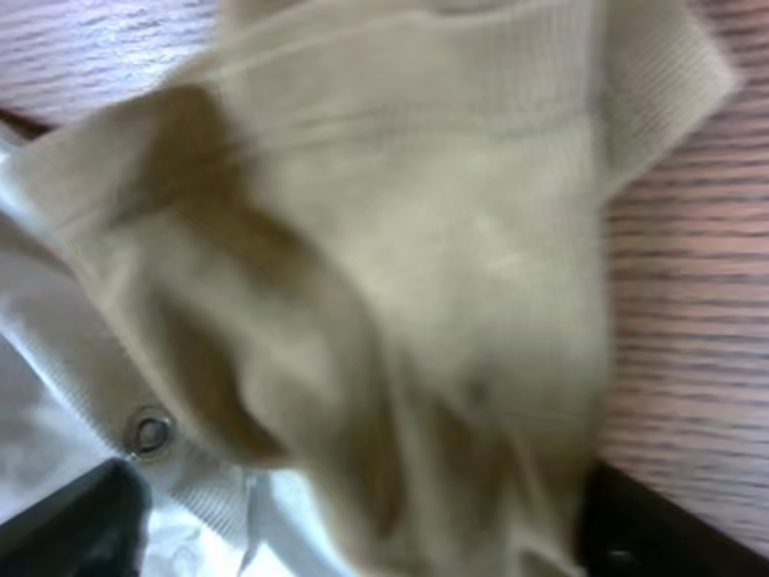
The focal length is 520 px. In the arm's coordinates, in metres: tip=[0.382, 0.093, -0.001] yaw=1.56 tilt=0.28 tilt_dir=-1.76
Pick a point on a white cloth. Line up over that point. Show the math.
White cloth: pixel (5, 391)
Spot straight below the gripper: (367, 478)
Gap right in the image ≈ -0.089 m
Gap up in the image ≈ 0.000 m
Image right, in the arm's axes = (cos(yaw), sin(yaw)) = (cos(1.56), sin(1.56)) = (0.011, 1.000)
Image up, in the arm's axes = (-sin(yaw), cos(yaw)) = (-1.000, 0.011)
Move = gap right · image right + gap up · image up = -0.089 · (0.011, 1.000) + 0.000 · (-1.000, 0.011) = (-0.001, -0.089) m
New position = tip + move = (0.382, 0.093) + (-0.001, -0.089) = (0.381, 0.004) m
Length of the move = √((-0.001)² + (-0.089)²) = 0.089 m
Lined up before the move (within 0.02 m)? 0.089 ≥ 0.02, so no
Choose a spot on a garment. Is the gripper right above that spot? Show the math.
Garment: pixel (321, 210)
Spot straight below the gripper: (367, 478)
Gap right in the image ≈ -0.007 m
Gap up in the image ≈ 0.050 m
Image right, in the arm's axes = (cos(yaw), sin(yaw)) = (cos(1.56), sin(1.56)) = (0.011, 1.000)
Image up, in the arm's axes = (-sin(yaw), cos(yaw)) = (-1.000, 0.011)
Move = gap right · image right + gap up · image up = -0.007 · (0.011, 1.000) + 0.050 · (-1.000, 0.011) = (-0.050, -0.006) m
New position = tip + move = (0.382, 0.093) + (-0.050, -0.006) = (0.332, 0.087) m
Length of the move = √((-0.050)² + (-0.006)²) = 0.050 m
Lined up (within 0.02 m)? 0.050 ≥ 0.02, so no
